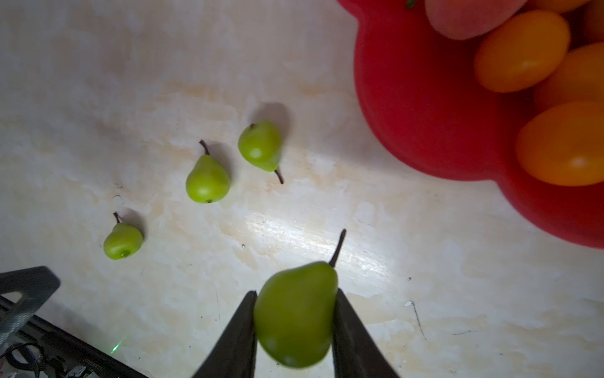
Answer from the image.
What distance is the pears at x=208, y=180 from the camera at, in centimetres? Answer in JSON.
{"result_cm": 15.8}
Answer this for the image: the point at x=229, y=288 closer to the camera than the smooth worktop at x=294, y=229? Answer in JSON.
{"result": false}
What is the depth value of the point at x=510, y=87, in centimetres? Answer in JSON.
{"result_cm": 10.4}
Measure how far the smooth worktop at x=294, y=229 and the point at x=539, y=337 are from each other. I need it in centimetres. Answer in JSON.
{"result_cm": 18.7}
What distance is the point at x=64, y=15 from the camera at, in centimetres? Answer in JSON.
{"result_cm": 18.5}
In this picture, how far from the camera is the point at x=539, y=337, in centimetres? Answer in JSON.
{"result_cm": 14.9}
